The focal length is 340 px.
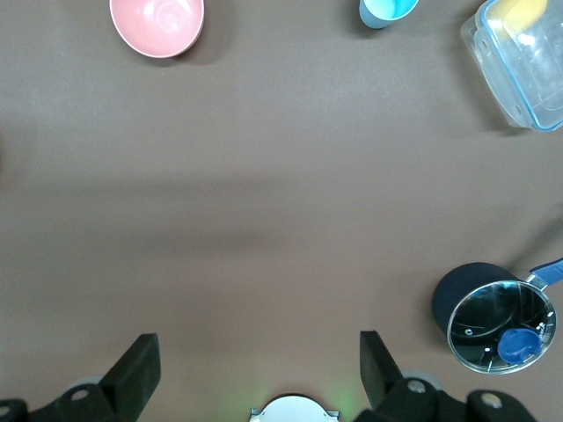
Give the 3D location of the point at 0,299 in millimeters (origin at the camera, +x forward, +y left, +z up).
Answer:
(663, 556, -171)

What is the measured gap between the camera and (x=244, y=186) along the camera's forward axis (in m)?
0.589

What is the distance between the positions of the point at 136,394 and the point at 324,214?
491 millimetres

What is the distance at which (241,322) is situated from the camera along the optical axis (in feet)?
2.149

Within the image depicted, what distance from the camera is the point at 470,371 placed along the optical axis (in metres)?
0.665

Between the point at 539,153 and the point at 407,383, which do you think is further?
the point at 539,153

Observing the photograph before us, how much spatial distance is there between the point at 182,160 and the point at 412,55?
40.9 cm

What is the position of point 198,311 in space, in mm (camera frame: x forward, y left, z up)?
(653, 164, -191)

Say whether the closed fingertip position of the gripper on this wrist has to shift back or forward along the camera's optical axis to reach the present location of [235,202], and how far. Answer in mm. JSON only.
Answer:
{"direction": "forward", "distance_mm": 433}

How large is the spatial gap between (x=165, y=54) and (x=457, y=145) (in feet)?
1.584

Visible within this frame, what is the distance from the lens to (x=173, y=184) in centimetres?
59.3

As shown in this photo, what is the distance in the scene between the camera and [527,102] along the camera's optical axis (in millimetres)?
465

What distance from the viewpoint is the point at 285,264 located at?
62.2 cm

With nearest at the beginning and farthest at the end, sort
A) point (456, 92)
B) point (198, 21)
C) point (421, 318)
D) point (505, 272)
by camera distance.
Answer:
1. point (198, 21)
2. point (456, 92)
3. point (505, 272)
4. point (421, 318)

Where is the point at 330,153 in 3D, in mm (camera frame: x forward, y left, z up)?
(570, -78, 99)

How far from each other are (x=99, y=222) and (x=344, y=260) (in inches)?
17.72

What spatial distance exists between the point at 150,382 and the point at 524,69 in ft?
1.890

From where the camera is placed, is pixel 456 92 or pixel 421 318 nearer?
pixel 456 92

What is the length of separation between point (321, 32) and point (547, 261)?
55.8 centimetres

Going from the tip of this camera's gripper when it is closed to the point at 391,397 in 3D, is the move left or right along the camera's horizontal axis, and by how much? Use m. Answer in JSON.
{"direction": "right", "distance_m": 0.043}

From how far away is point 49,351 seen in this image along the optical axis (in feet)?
2.263

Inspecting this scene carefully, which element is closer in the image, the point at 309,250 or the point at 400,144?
the point at 400,144

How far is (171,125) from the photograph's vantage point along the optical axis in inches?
22.38

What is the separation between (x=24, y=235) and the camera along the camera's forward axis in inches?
24.73

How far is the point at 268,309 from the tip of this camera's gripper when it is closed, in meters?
0.499

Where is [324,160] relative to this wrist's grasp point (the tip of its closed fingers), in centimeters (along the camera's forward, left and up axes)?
(40.9, -7.9, 14.7)

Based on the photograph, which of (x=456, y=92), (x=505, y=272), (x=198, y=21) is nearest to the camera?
(x=198, y=21)
